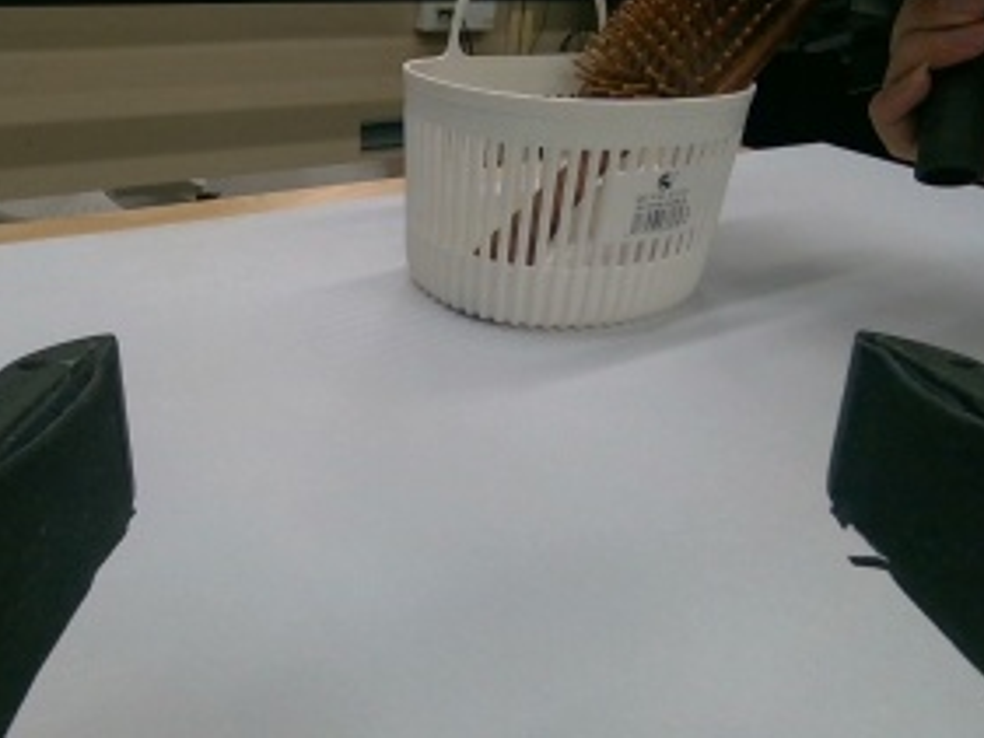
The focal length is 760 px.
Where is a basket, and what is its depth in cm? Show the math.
Location: (562, 187)
Endpoints: (407, 97), (724, 185)
Apparent span = √((724 - 407)² + (185 - 97)²) = 329 px
True span ≈ 14.3 cm
Distance = focal length · true span / apparent span = 760 · 14.3 / 329 = 33.0 cm
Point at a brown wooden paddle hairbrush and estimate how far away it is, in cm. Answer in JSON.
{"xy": [691, 36], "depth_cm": 35.3}
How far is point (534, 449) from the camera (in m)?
0.261
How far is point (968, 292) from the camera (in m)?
0.392
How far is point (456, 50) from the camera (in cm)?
36.4
